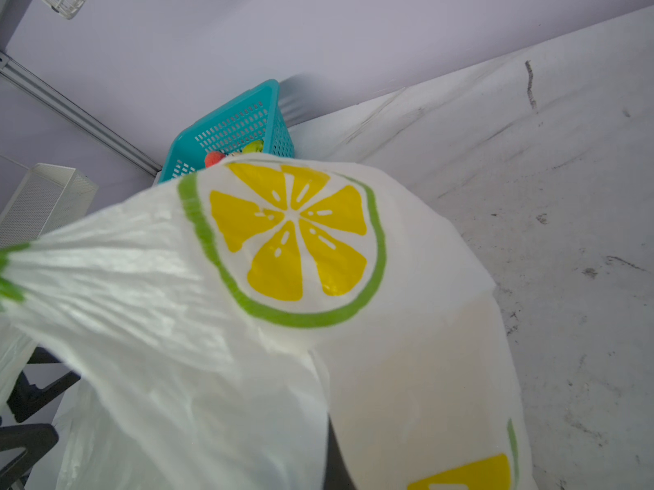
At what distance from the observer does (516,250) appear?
28.3cm

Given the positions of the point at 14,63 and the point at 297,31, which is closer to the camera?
the point at 297,31

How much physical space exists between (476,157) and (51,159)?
0.840m

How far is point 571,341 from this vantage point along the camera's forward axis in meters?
0.243

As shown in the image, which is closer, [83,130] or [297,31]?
[297,31]

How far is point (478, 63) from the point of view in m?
0.400

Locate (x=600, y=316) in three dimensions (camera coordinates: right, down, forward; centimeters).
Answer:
(21.2, 5.2, 24.2)

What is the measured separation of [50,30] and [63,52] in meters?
0.038

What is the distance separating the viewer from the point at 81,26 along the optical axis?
0.416 meters

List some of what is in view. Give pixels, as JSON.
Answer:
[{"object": "lemon-printed film", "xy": [293, 242]}]

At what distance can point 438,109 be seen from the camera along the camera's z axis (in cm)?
38.1

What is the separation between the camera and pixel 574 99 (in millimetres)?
311

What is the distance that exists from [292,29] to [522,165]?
1.126ft

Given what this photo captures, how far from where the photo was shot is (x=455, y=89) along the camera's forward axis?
1.255ft

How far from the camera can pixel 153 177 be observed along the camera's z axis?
0.770 m

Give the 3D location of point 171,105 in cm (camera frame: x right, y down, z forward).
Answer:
(-33.5, -28.0, 54.8)

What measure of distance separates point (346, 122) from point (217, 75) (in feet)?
0.824

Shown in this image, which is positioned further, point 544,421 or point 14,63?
point 14,63
